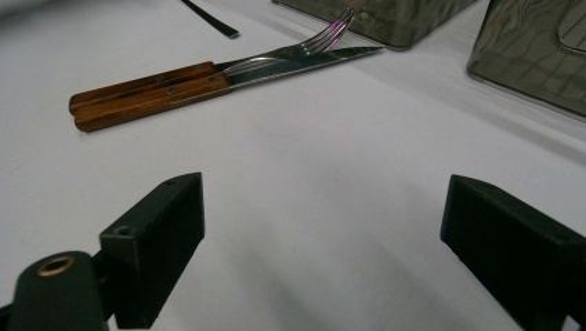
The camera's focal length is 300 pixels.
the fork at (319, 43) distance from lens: 21 cm.
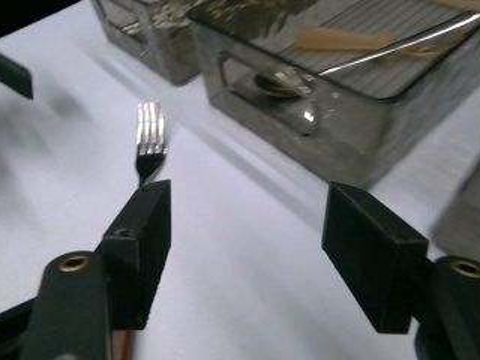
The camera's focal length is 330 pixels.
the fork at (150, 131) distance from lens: 27 cm.
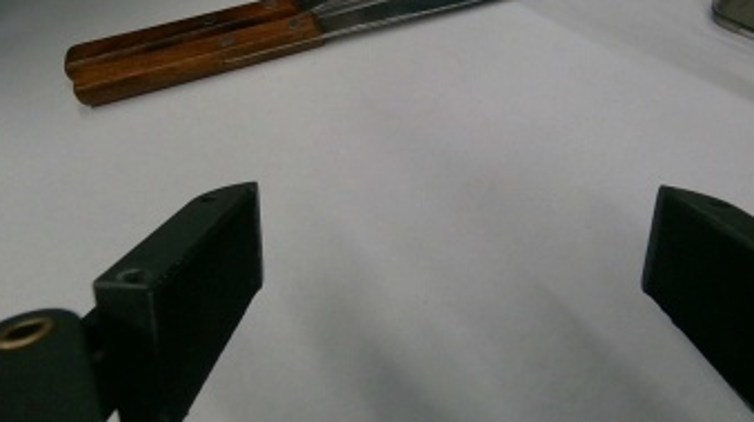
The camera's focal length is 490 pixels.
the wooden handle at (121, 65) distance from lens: 19 cm.
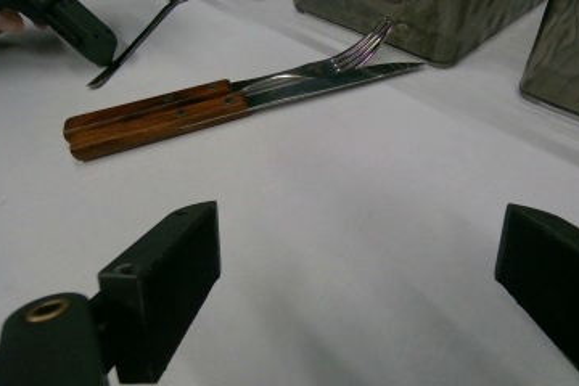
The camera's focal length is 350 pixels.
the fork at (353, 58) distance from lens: 22 cm.
